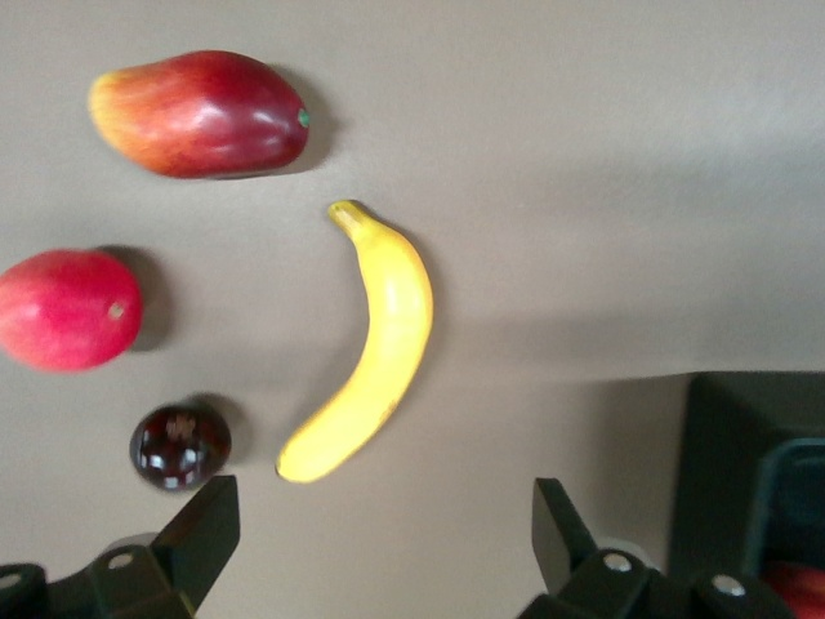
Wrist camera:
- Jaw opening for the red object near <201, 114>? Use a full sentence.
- The physical width of the red object near <201, 114> comes out to 6.4 cm.
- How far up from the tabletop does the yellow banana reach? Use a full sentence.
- The yellow banana rises 3.7 cm from the tabletop.
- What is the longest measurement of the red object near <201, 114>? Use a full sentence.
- The true length of the red object near <201, 114>, not its pixel size, is 11.8 cm.
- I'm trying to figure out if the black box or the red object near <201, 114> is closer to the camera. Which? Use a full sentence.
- In the depth comparison of the black box and the red object near <201, 114>, the closer one is the red object.
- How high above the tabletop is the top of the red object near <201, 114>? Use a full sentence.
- The top of the red object near <201, 114> is 5.9 cm above the tabletop.
